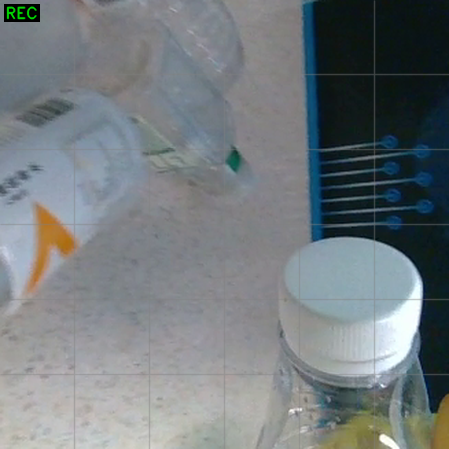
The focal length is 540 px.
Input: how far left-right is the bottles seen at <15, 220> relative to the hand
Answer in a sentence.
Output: Centering the tool tip on the bottles seen at <15, 220> calls for a sideways translation of 5.4 cm left.
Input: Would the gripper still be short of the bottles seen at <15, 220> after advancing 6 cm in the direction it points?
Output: Yes
